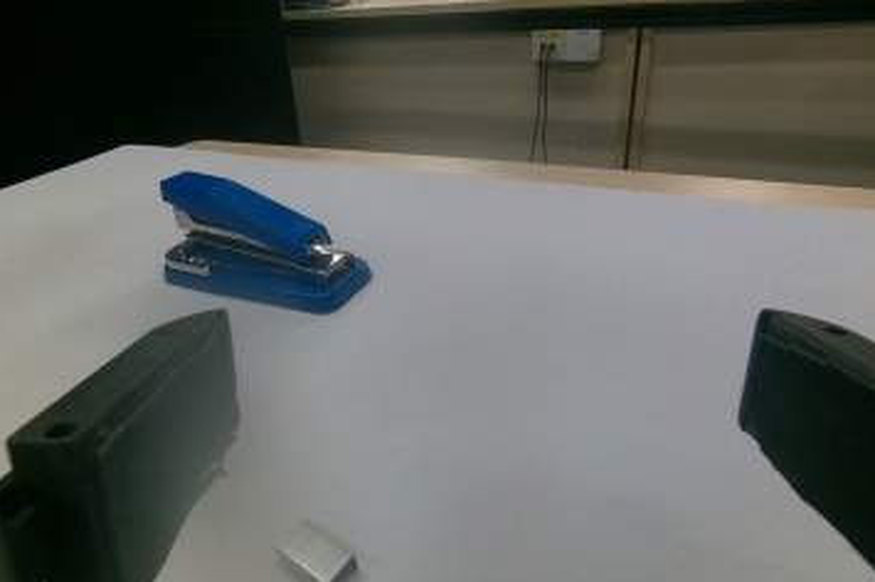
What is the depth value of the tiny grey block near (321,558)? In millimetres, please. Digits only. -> 167
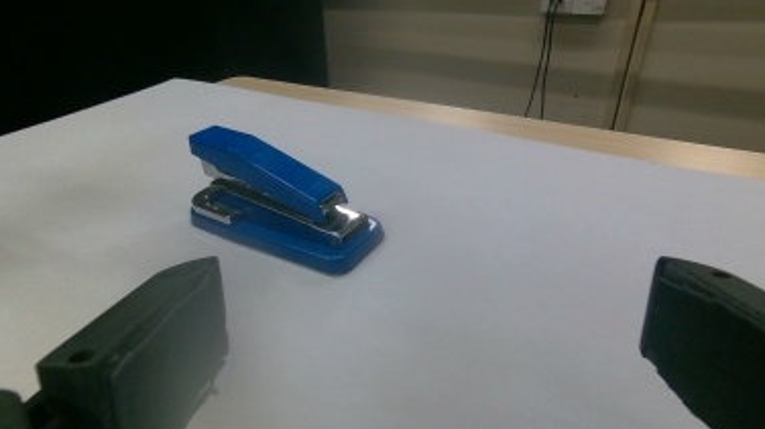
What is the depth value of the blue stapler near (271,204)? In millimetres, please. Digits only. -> 269
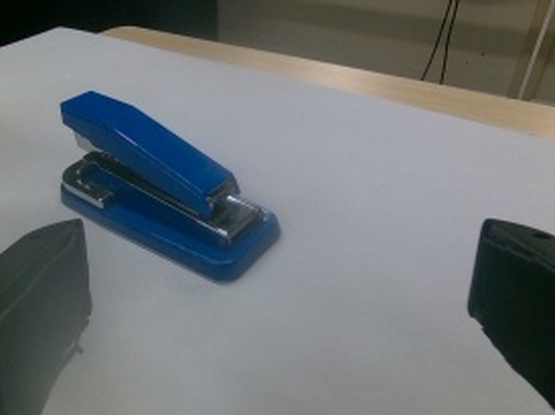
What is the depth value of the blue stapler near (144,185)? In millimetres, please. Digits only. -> 231
